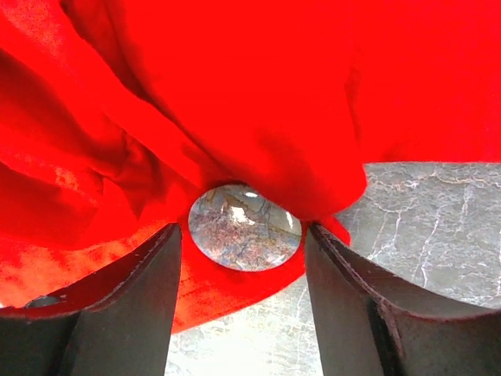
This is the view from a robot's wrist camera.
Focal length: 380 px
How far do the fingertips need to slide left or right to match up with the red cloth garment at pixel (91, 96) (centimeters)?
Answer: Something like 3.8 centimeters to the left.
